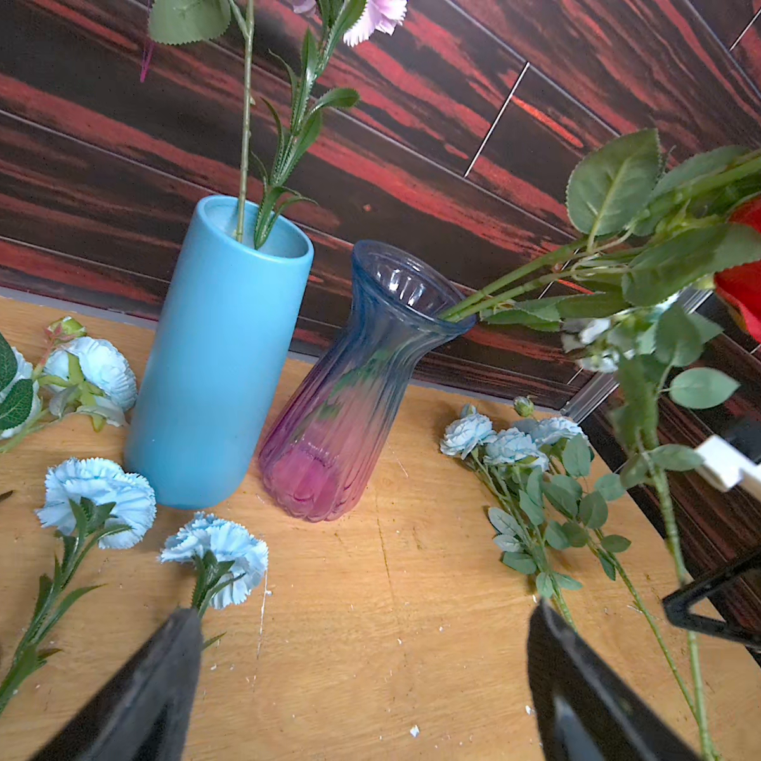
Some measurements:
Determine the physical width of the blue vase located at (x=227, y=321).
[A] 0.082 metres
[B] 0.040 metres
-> A
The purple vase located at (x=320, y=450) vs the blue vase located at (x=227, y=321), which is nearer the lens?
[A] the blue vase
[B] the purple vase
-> A
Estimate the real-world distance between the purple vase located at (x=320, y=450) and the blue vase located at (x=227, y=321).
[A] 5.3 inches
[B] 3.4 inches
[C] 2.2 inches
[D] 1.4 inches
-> A
